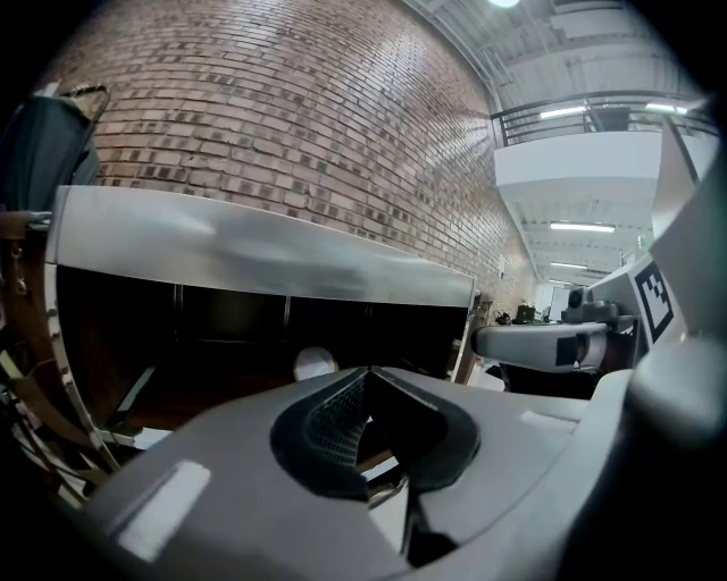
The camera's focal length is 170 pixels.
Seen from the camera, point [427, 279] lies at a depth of 289mm.
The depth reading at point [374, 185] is 785mm.
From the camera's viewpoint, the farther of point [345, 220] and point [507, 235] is point [507, 235].
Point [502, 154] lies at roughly 1779mm from the camera.
